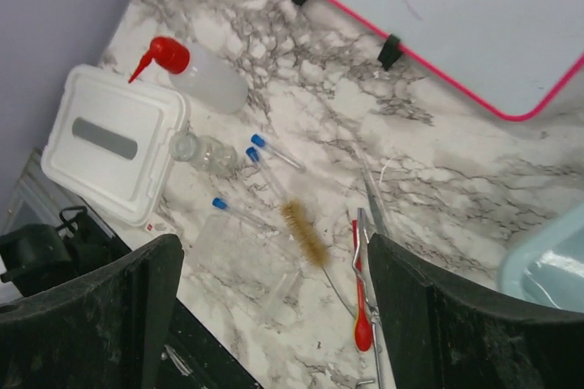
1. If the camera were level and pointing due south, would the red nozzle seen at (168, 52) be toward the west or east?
East
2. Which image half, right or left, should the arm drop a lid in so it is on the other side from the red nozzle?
Right
